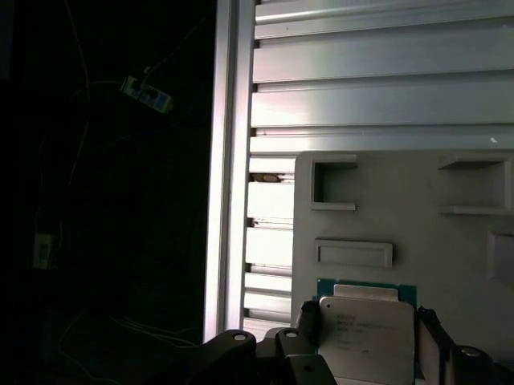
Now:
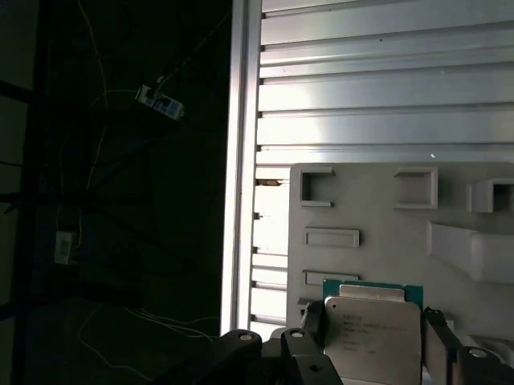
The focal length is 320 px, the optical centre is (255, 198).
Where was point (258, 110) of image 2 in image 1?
[252, 82]
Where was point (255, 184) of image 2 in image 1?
[249, 179]
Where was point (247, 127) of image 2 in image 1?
[238, 104]
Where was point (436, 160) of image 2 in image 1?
[498, 147]
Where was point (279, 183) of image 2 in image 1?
[280, 178]
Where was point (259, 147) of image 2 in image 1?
[254, 130]
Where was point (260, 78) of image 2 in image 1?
[255, 39]
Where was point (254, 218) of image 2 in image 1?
[247, 225]
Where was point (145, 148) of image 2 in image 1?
[131, 144]
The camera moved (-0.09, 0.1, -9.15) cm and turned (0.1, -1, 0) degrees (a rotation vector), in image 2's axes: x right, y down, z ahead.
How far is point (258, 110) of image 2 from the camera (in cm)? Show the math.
In image 1: (252, 82)
Lens distortion: small
Corrected for the turn = (252, 82) rotated by (-0.1, 1, 0) degrees = (258, 83)
Parallax in y = 83 - 110 = -27 px
Pixels from centre = 83 - 198 = -115 px
Depth = (focal length * move down - pixels from centre * move ahead) / parallax = (320 * 0.1 - (-115) * (-9.15)) / (-27) = (32 - 1052.25) / (-27) = -1020.25 / (-27) = 37.8 cm
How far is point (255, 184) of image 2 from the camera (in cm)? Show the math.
In image 1: (249, 179)
Lens distortion: small
Corrected for the turn = (249, 179) rotated by (-0.1, 1, 0) degrees = (255, 180)
Parallax in y = 180 - 184 = -4 px, too small to triangulate
Estimated depth ≈ 37.2 cm
